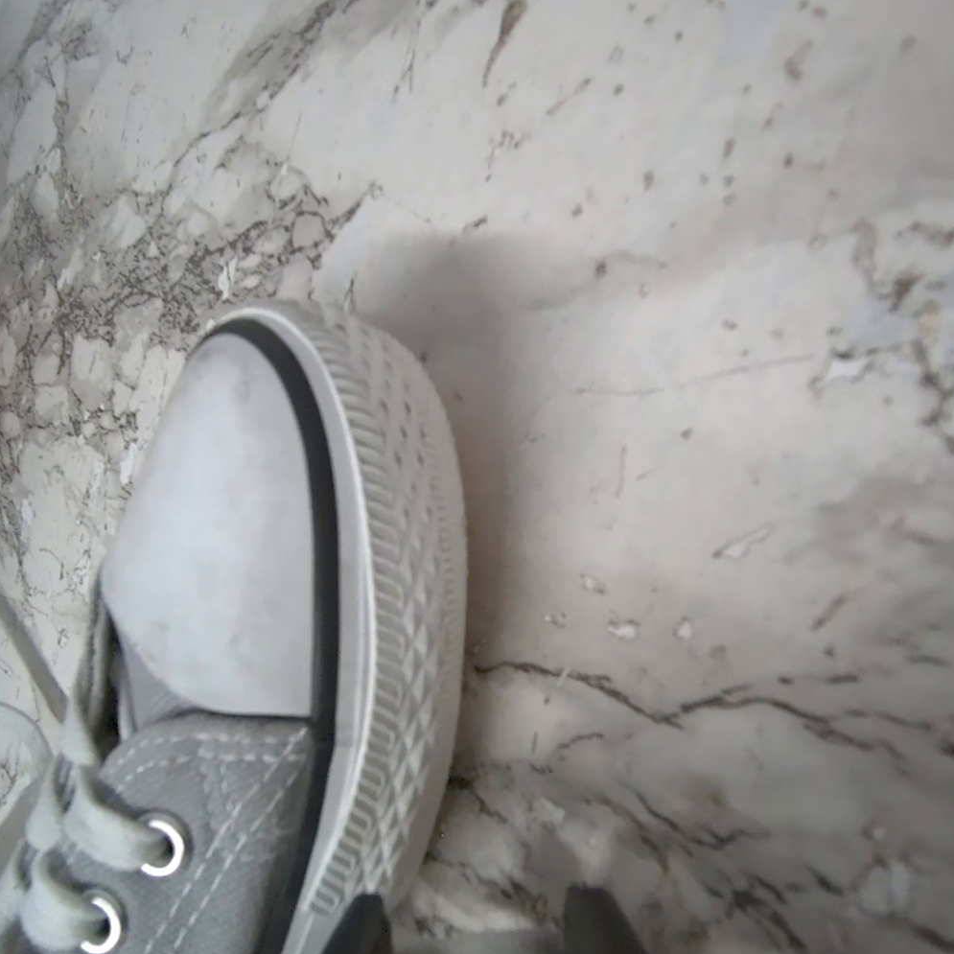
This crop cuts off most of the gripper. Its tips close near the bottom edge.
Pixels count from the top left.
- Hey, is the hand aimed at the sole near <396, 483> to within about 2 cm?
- no
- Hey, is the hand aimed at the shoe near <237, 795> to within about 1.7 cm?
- no
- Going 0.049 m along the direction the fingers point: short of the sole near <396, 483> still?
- no
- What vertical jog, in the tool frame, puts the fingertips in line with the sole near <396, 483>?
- The up/down offset of the sole near <396, 483> from the tool axis, in the gripper's own frame, is 5.6 cm up.
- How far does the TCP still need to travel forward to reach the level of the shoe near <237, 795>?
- The remaining forward travel before the fingers are even with the shoe near <237, 795> is 0.7 cm.
